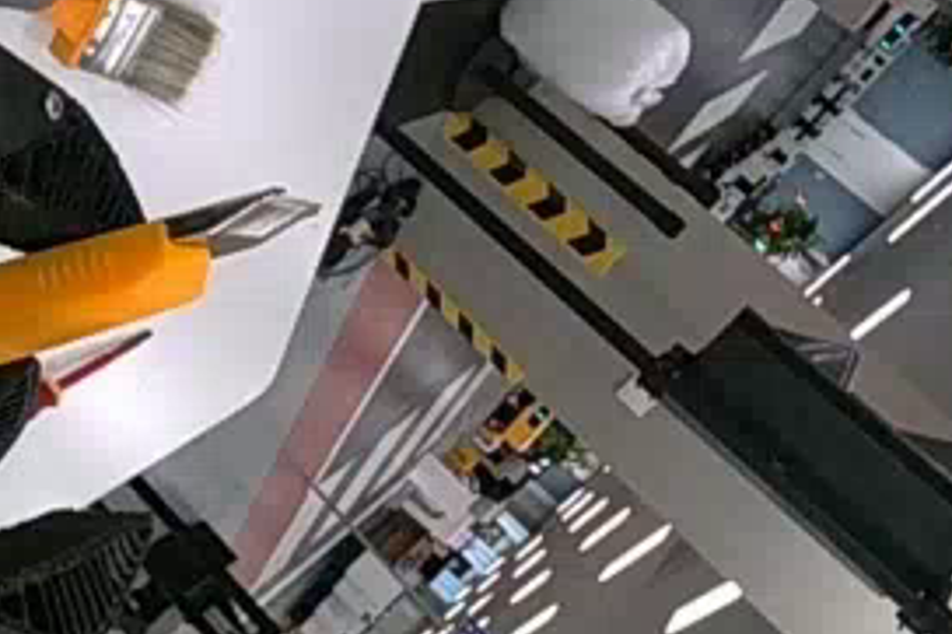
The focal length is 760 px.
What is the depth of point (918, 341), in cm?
620.8
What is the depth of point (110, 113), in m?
0.447
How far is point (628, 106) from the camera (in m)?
2.389
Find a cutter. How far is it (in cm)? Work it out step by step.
Position in the image: (71, 292)
Opposite edges: (99, 239), (124, 323)
Size in pixels = sqrt((124 - 99)**2 + (323 - 239)**2) = 88 px
True size ~ 1.8 cm
Depth = focal length * true size / size in pixels = 760 * 1.8 / 88 = 15.5 cm
